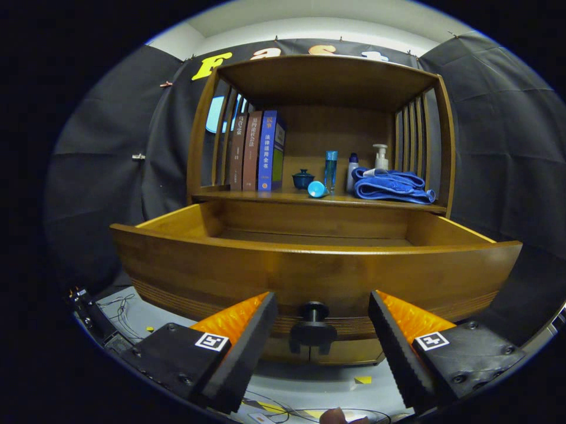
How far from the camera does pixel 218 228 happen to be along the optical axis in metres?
0.438

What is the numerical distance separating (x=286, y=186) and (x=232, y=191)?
23.2 centimetres

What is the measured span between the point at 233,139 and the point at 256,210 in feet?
0.838

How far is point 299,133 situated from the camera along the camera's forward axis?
0.641m

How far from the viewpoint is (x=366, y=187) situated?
1.231ft

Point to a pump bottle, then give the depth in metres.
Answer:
(380, 156), 0.525 metres

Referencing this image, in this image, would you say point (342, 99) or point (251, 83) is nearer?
point (251, 83)

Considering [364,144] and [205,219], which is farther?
[364,144]

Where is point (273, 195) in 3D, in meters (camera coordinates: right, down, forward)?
(-0.021, -0.039, 0.396)

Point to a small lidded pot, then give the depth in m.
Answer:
[303,179], 0.562 m

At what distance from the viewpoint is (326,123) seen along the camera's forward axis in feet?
2.025

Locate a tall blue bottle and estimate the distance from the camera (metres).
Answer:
[330,169], 0.555 metres

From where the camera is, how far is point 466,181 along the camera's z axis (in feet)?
1.978

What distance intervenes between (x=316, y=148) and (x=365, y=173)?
1.008 feet

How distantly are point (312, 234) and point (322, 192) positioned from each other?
0.444 feet

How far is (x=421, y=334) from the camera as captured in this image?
0.060 m

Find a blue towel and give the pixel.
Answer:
[391,186]

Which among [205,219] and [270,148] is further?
[270,148]

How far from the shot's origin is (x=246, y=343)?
74 millimetres

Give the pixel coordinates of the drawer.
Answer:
(314, 271)

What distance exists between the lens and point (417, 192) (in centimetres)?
33.0

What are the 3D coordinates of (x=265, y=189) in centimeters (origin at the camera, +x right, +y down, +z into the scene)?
(-5.2, -7.2, 53.6)
